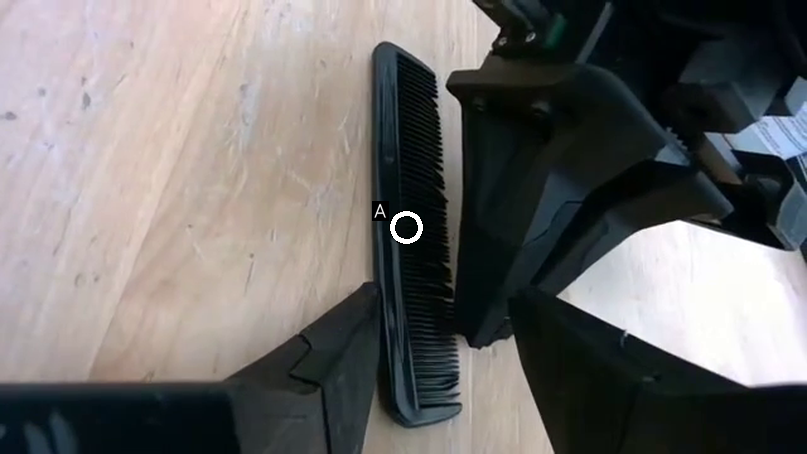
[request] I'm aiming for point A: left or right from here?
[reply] Looks like left.
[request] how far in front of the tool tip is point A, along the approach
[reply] Looks like 1.6cm.
